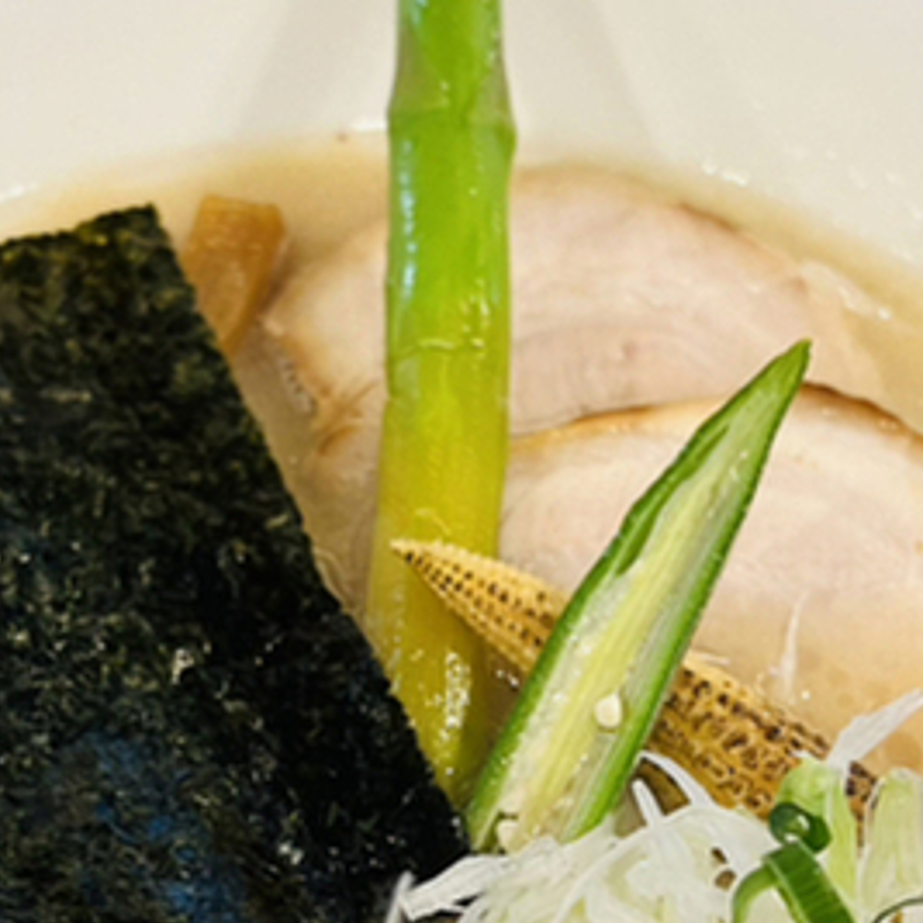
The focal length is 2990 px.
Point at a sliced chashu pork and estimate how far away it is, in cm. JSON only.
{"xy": [568, 330], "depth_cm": 31.2}
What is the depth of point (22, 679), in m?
0.251
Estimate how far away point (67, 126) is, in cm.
33.2
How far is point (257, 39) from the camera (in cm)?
33.6
